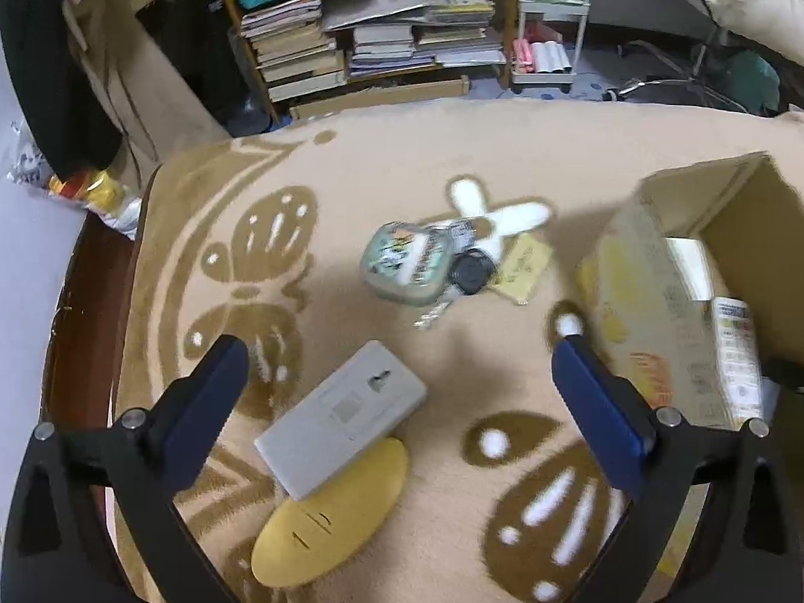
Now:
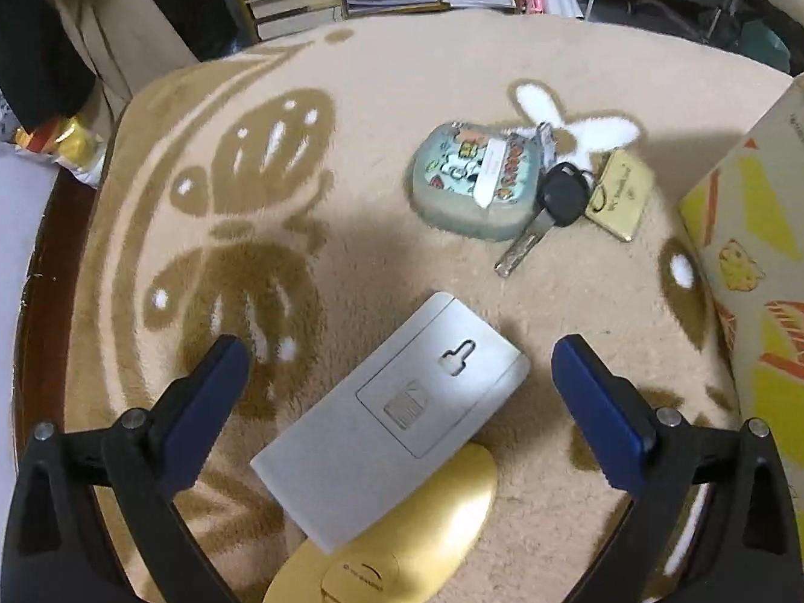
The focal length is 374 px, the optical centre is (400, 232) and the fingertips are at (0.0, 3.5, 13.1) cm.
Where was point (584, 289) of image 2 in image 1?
[481, 339]
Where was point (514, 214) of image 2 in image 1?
[426, 290]
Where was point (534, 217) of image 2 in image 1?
[444, 290]
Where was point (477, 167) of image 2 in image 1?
[402, 258]
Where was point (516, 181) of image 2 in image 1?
[427, 268]
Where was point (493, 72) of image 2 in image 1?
[438, 169]
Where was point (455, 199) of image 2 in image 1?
[385, 281]
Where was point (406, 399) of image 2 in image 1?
[347, 404]
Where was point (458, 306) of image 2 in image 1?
[383, 349]
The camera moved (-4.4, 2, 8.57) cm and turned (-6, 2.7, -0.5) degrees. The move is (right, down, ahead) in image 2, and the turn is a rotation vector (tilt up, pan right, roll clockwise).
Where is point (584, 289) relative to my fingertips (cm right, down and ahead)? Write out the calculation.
Same point in image 1: (481, 339)
Lens distortion: too large to triangulate
Depth by eye ~ 15.6 cm
Right of the camera ~ 8.5 cm
Down from the camera ~ 2.6 cm
Offset = (right, down, depth) - fingertips = (8.5, 2.6, 15.6) - (0.0, 3.5, 13.1) = (8.5, -0.9, 2.5) cm
Between the fingers? no
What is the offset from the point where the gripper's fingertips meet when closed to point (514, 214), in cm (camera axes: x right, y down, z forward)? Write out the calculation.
Same point in image 1: (426, 290)
Lens distortion: small
Corrected for the turn = (426, 290) rotated by (6, -2.7, 0.5) degrees = (408, 250)
Disparity in x = 408 - 514 = -106 px
Pixels from centre = 408 - 400 = 8 px
Depth = (focal length * move right - pixels from centre * move ahead) / disparity = (374 * (-4.4) - 8 * 8.57) / (-106) = (-1645.6 - 68.56) / (-106) = -1714.16 / (-106) = 16.2 cm
Right of the camera ~ 5.1 cm
Down from the camera ~ -0.8 cm
Offset = (right, down, depth) - fingertips = (5.1, -0.8, 16.2) - (0.0, 3.5, 13.1) = (5.1, -4.3, 3.1) cm
Between the fingers? no
